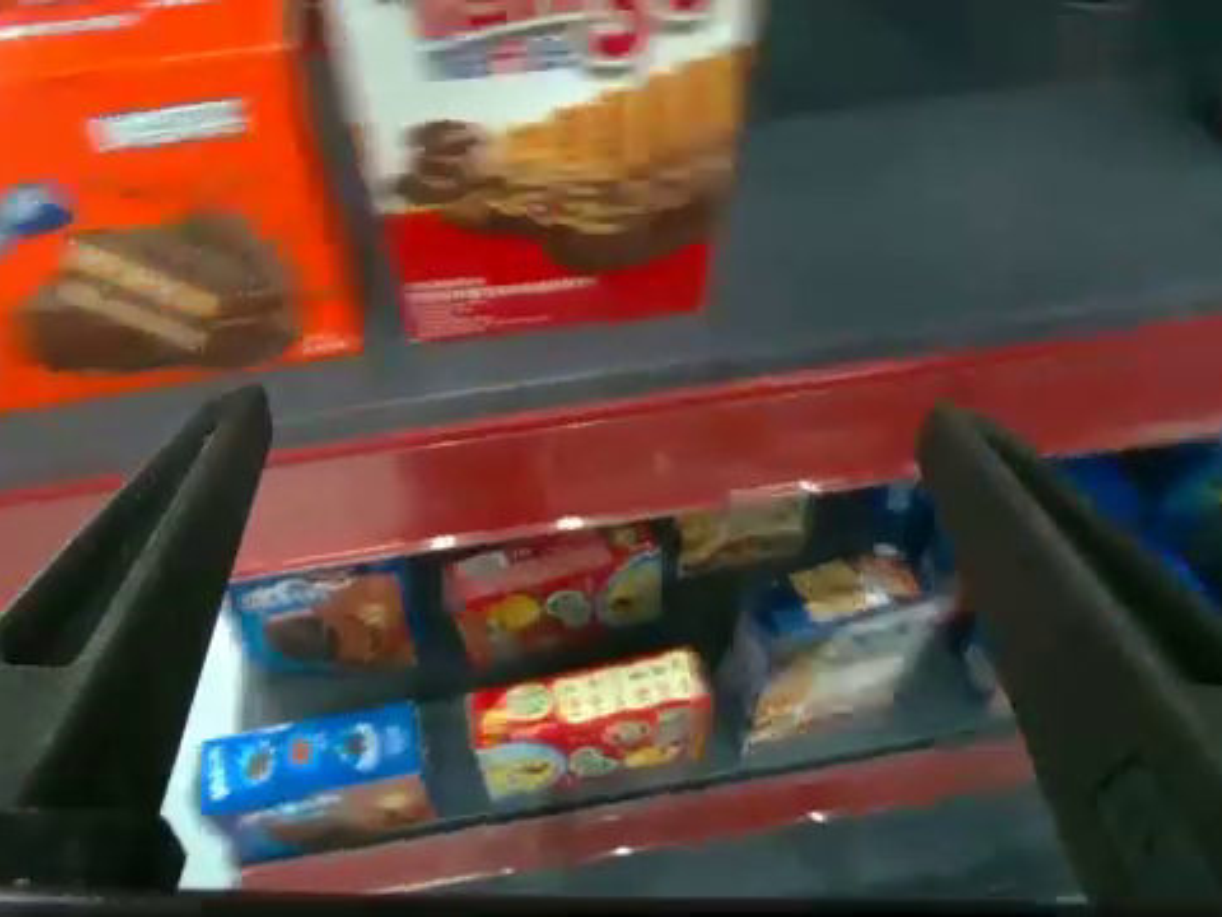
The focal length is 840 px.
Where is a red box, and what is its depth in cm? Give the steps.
Position in the image: (591, 724)
Edges: (476, 749), (707, 700)
Apparent span = sqrt((707 - 476)^2 + (749 - 700)^2) = 236 px
Physical span: about 14.1 cm
Distance = focal length * physical span / apparent span = 840 * 14.1 / 236 = 50.2 cm
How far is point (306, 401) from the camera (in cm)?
24.9
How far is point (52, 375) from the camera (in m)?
0.244
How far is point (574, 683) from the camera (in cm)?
50.6
